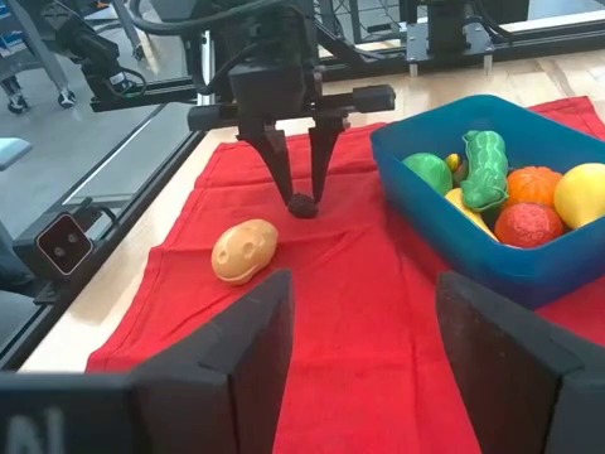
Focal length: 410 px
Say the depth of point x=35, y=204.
About 245.0 centimeters.
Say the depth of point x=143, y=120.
About 323.6 centimeters.
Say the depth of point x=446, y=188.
About 32.5 centimeters.
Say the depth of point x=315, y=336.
About 27.5 centimeters.
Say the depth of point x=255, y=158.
About 50.4 centimeters.
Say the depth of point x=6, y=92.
About 381.3 centimeters.
